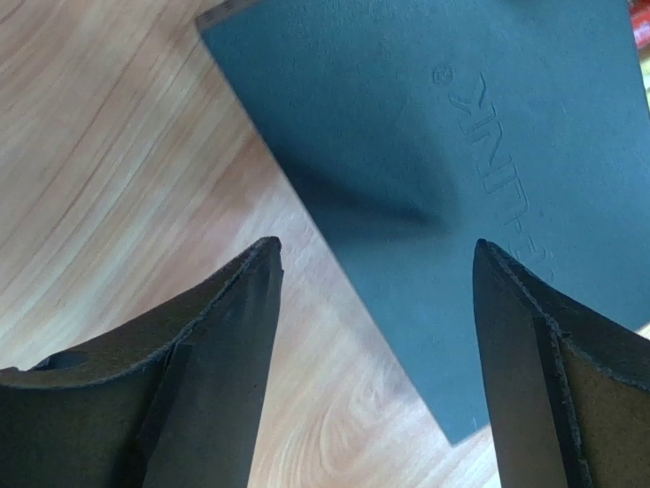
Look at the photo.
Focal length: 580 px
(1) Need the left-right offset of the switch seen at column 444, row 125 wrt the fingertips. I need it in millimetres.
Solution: 17 to the right
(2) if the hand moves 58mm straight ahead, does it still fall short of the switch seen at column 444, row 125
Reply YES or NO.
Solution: NO
